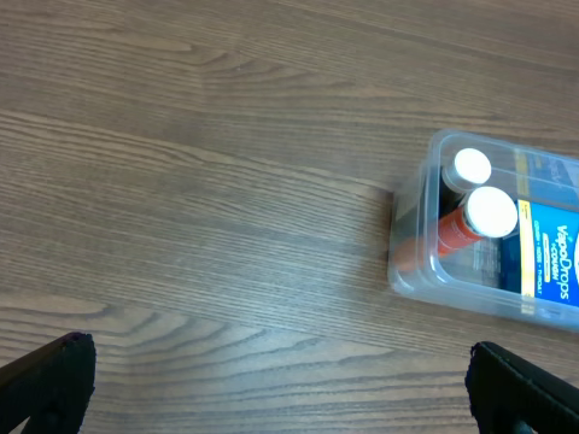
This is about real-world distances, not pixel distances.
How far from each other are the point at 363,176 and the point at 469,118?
16.1cm

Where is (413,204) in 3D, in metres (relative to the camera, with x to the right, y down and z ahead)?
(0.107, -0.011, 0.343)

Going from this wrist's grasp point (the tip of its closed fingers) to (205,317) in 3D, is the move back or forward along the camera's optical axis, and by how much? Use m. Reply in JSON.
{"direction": "forward", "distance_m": 0.239}

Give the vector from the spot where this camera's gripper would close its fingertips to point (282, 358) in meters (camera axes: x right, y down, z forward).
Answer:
(-0.003, 0.088, 0.240)

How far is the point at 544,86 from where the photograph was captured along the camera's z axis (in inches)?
19.75

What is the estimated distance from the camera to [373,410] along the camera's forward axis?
33.5cm

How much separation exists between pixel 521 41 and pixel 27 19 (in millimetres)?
593

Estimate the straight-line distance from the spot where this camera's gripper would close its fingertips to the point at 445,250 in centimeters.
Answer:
24.0

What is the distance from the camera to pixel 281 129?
409mm

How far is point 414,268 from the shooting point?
317 mm

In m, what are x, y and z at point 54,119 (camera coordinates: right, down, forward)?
(-0.224, -0.093, 0.366)

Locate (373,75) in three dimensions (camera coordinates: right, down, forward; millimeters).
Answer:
(97, -164, 455)

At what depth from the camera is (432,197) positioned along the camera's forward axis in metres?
0.299

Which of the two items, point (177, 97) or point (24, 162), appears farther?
point (177, 97)

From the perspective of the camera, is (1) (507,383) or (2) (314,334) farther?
(2) (314,334)

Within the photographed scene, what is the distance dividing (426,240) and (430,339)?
12.8 cm

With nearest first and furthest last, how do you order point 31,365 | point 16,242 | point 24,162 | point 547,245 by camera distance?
point 31,365 → point 16,242 → point 24,162 → point 547,245

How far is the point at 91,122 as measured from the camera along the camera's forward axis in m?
0.372

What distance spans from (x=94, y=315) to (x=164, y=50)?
0.278 m

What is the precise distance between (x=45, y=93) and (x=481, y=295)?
1.401ft

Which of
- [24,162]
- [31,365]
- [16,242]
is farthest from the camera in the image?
[24,162]

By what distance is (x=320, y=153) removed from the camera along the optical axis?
40.8cm

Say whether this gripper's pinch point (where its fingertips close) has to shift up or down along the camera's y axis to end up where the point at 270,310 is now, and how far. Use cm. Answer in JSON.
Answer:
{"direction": "down", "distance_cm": 4.9}

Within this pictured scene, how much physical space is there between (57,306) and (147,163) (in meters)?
0.147

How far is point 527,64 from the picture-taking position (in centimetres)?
50.9

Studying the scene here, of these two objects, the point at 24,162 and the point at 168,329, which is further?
the point at 24,162

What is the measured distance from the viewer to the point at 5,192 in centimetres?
33.6
